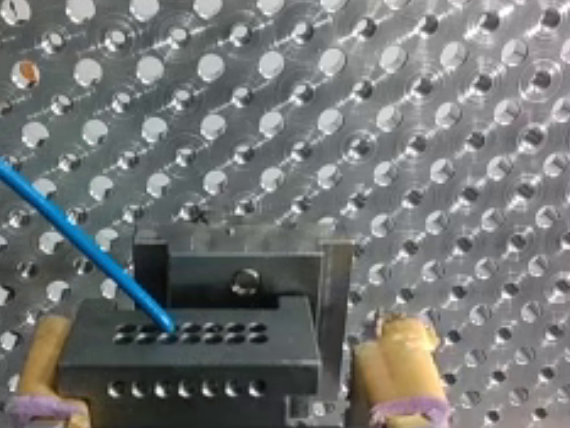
- how far is the spot at x=556, y=13 from the spot at x=505, y=258 in real life
I need it in inches. Format: JSON
- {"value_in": 3.6}
- What distance is there between the spot at x=140, y=8 and the spot at x=524, y=394? I need it in inches. Format: JSON
- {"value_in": 8.8}
- I want to know how far the spot at x=140, y=8 is from the camera. I need it in inches. Format: JSON
- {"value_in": 9.4}
